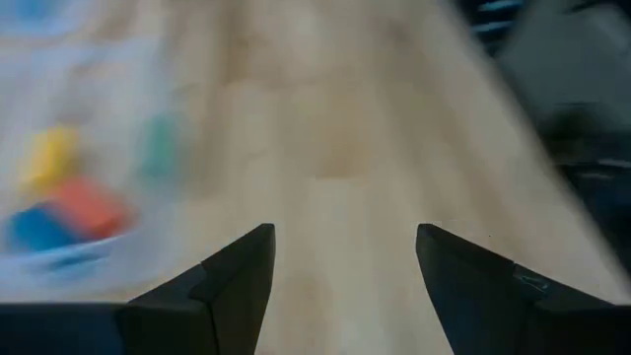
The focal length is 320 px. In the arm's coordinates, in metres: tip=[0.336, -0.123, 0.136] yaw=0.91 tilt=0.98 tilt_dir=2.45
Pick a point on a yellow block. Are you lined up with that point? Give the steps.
Yellow block: pixel (49, 167)
Going straight down, the gripper lands at: (325, 327)
Gap right in the image: about -0.226 m
Gap up in the image: about 0.113 m
Image right, in the arm's axes = (cos(yaw), sin(yaw)) = (cos(0.91), sin(0.91)) = (0.614, 0.790)
Image up, in the arm's axes = (-sin(yaw), cos(yaw)) = (-0.790, 0.614)
Move = gap right * image right + gap up * image up = -0.226 * (0.614, 0.790) + 0.113 * (-0.790, 0.614) = (-0.228, -0.109) m
Goal = tip + move = (0.336, -0.123) + (-0.228, -0.109) = (0.108, -0.232) m
Distance to move = sqrt((-0.228)^2 + (-0.109)^2) = 0.253 m
Lined up (within 0.02 m)? 0.253 >= 0.02, so no
